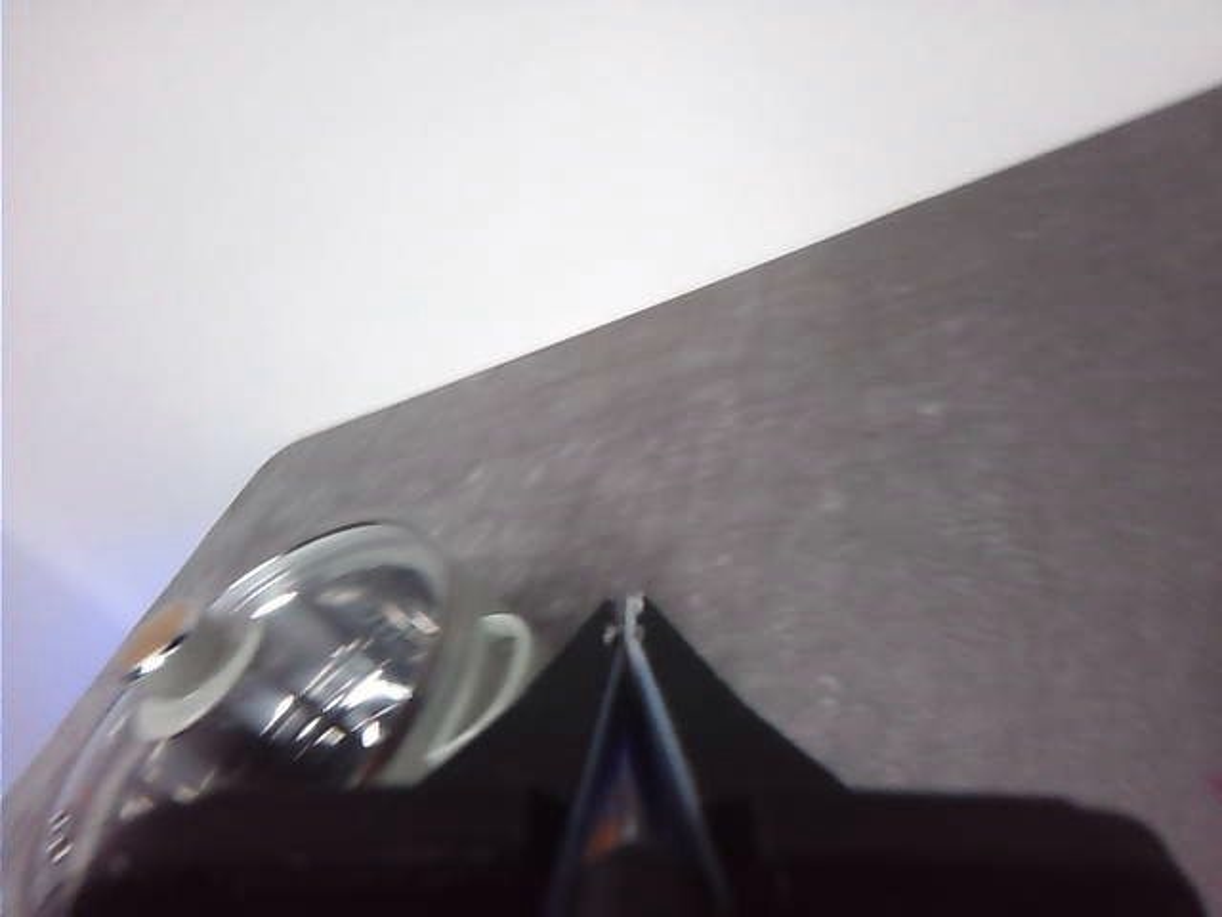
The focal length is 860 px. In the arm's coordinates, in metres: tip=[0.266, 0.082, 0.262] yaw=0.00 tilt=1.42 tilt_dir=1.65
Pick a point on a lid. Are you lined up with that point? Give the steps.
Lid: at (289, 660)
Where the gripper would land if lowered vertically: below the picture
Error right in the picture ≈ -0.283 m
Error up in the picture ≈ 0.254 m
Picture right, in the arm's axes = (cos(yaw), sin(yaw)) = (cos(0.00), sin(0.00)) = (1.000, 0.000)
Picture up, in the arm's axes = (-sin(yaw), cos(yaw)) = (0.000, 1.000)
Move = error right * picture right + error up * picture up = -0.283 * (1.000, 0.000) + 0.254 * (0.000, 1.000) = (-0.283, 0.254) m
Target = tip + move = (0.266, 0.082) + (-0.283, 0.254) = (-0.017, 0.336) m
Length of the move = sqrt((-0.283)^2 + 0.254^2) = 0.380 m
Lined up (within 0.02 m)? 0.380 >= 0.02, so no
